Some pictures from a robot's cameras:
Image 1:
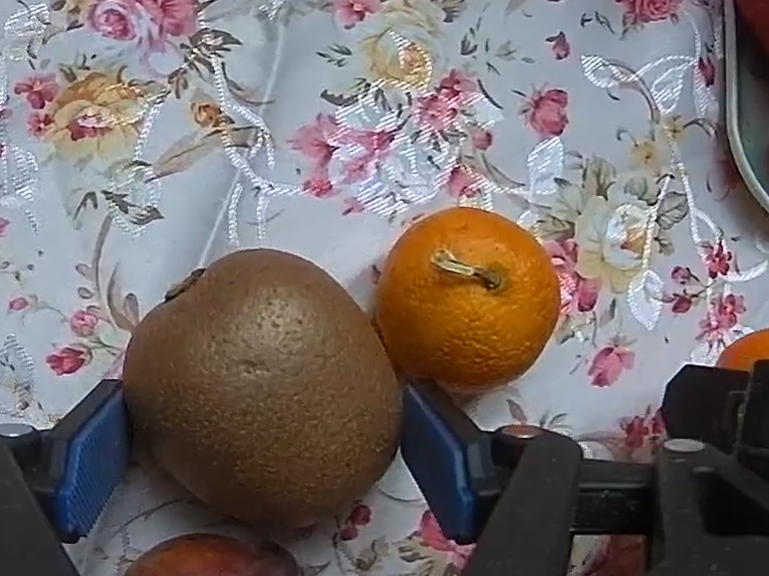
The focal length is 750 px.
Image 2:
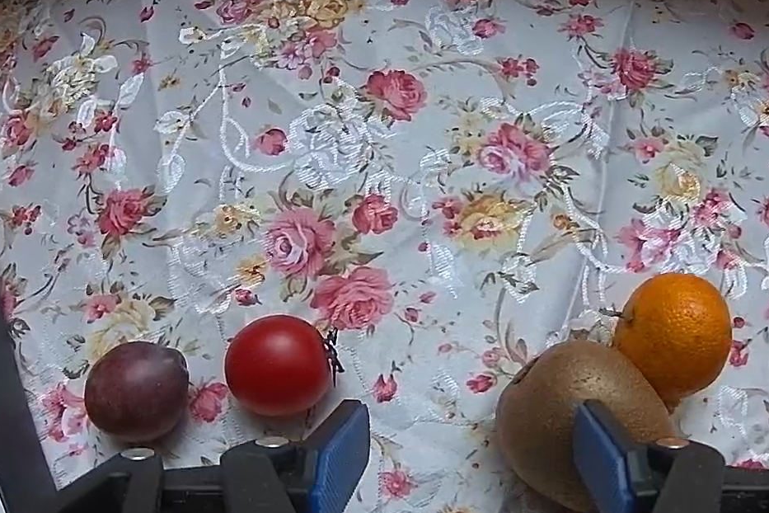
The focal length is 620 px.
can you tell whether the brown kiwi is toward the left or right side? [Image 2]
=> right
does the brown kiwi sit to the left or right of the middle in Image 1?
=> left
